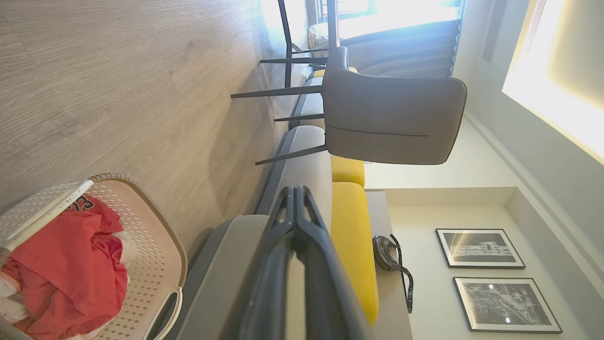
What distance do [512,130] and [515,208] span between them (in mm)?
974

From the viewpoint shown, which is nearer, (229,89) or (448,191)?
(229,89)

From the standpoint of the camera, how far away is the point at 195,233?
0.761 m

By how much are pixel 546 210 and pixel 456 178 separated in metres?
0.865

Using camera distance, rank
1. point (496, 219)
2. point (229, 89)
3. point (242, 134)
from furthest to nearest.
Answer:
point (496, 219) → point (242, 134) → point (229, 89)

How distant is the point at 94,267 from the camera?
1.239ft

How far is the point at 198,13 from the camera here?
831mm

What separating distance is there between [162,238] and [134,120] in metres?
0.305

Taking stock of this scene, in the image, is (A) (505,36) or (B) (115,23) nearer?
(B) (115,23)

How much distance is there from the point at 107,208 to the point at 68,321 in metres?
0.183

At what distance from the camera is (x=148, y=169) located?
1.956 feet

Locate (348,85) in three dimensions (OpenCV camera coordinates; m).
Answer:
(0.202, -0.327, 0.978)

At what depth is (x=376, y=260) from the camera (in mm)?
2067

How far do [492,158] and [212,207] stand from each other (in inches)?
132.13

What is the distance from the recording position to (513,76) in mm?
2527

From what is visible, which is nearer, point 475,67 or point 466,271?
point 466,271

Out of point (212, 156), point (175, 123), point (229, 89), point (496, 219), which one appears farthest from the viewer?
point (496, 219)

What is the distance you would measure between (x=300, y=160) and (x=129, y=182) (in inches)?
44.73

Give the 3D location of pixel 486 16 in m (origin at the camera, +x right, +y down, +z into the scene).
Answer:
(2.422, -1.895, 2.862)

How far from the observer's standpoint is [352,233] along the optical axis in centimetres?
179.4

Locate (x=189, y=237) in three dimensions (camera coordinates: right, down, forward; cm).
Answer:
(-35.3, 24.1, 73.2)

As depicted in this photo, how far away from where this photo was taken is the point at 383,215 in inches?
93.54

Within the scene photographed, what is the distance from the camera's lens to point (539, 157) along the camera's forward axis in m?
2.435
